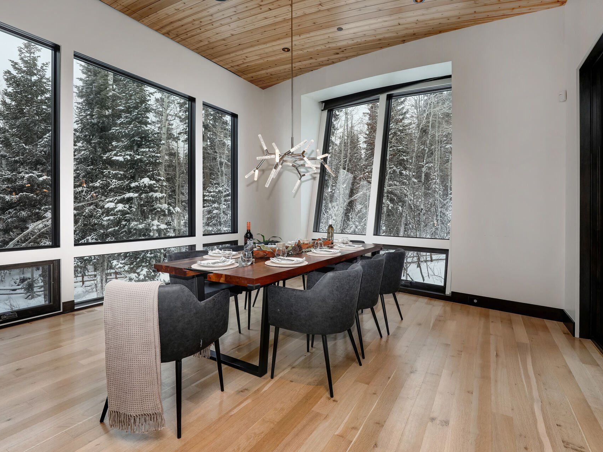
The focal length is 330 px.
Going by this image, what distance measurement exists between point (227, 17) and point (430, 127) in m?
2.97

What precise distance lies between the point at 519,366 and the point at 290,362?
65.8 inches

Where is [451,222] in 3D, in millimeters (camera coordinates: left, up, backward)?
(-1883, 37, -4117)

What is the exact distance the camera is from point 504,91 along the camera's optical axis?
3751 millimetres

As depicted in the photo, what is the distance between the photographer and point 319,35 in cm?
421

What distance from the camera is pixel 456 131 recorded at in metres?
4.07

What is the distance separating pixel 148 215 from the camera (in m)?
4.22

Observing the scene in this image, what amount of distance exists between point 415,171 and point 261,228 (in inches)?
108

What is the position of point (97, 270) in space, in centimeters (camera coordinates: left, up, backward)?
(231, -51, -375)

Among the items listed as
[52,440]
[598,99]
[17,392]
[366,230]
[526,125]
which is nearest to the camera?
[52,440]

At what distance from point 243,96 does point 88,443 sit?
5.13 meters

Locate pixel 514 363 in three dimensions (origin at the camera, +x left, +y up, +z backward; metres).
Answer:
(-1.58, -1.02, -2.44)

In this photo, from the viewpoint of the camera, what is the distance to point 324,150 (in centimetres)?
571

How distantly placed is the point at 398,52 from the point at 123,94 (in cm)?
357

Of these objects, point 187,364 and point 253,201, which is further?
point 253,201

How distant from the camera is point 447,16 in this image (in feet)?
12.4

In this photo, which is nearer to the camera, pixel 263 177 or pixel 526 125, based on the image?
pixel 526 125

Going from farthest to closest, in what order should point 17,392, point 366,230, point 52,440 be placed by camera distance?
point 366,230 → point 17,392 → point 52,440

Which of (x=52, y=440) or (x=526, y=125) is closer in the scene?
(x=52, y=440)

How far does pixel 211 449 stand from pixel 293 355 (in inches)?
43.6

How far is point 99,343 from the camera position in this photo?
9.03ft

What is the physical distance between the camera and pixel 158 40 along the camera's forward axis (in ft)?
13.8

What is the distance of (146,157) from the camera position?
165 inches
